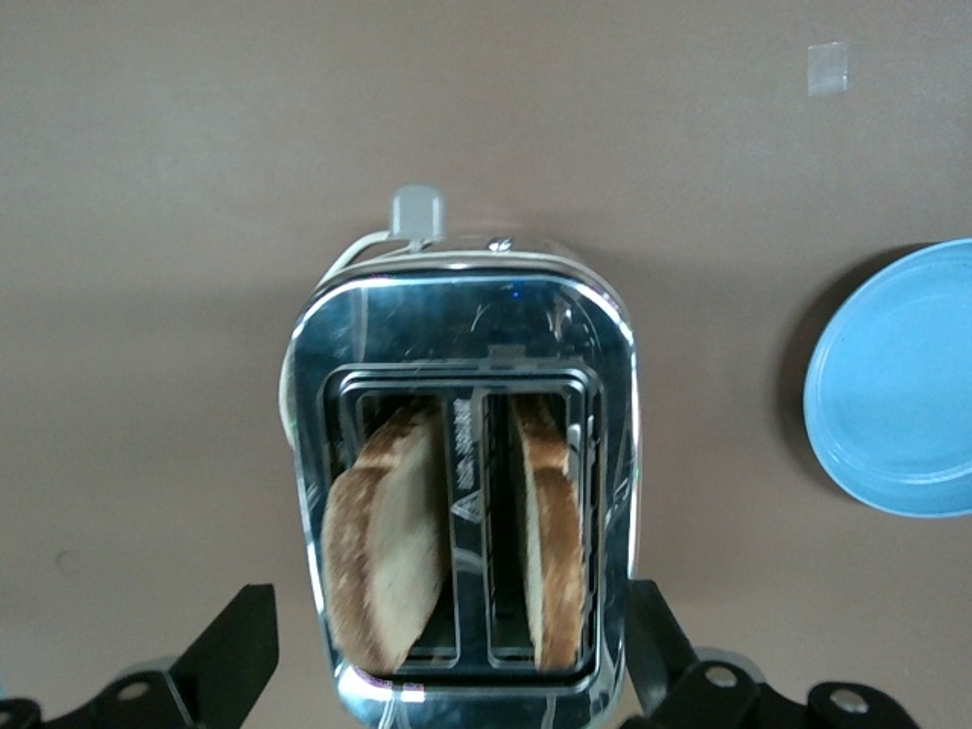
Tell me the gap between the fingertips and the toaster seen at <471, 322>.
4 inches
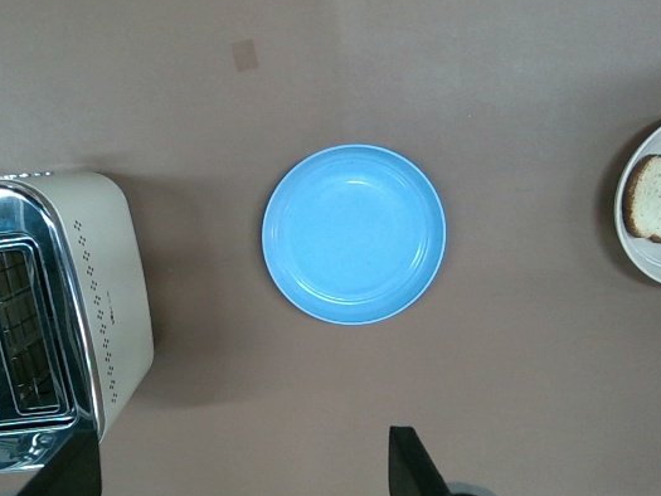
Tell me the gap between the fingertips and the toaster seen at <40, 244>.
11 inches
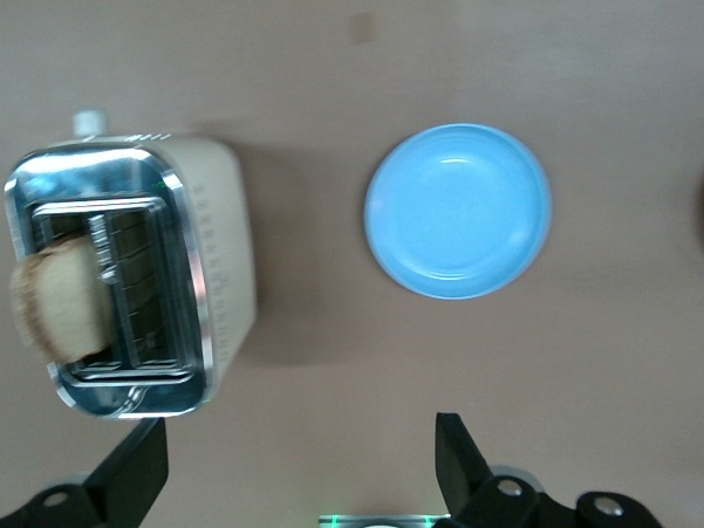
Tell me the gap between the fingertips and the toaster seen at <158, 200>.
10 inches
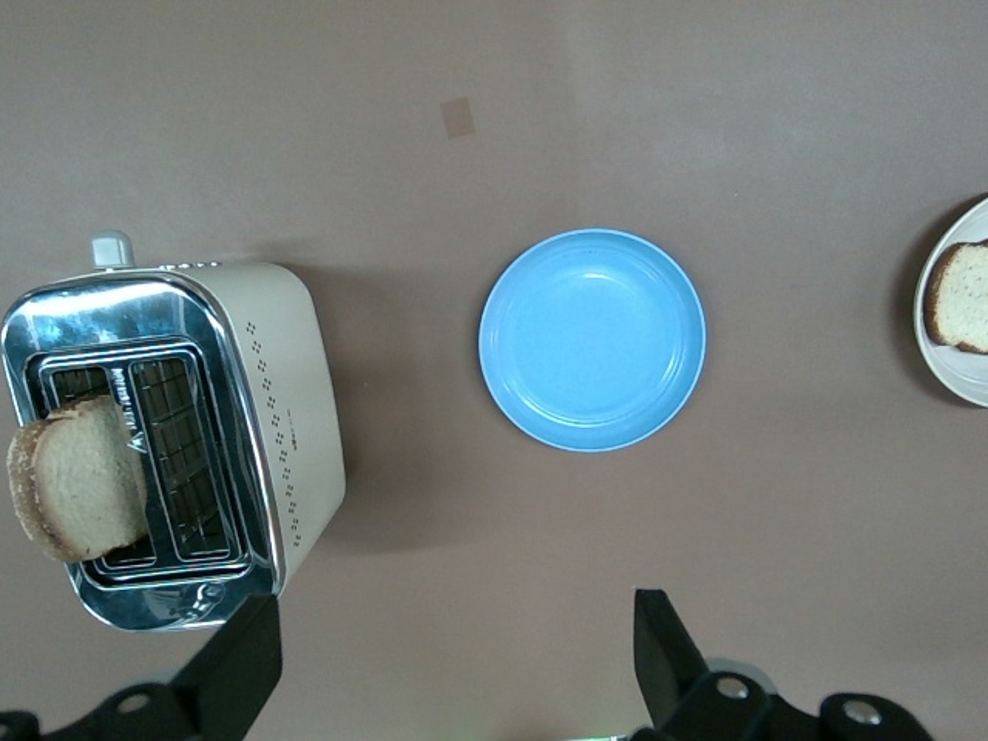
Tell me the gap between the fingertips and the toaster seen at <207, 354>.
11 inches
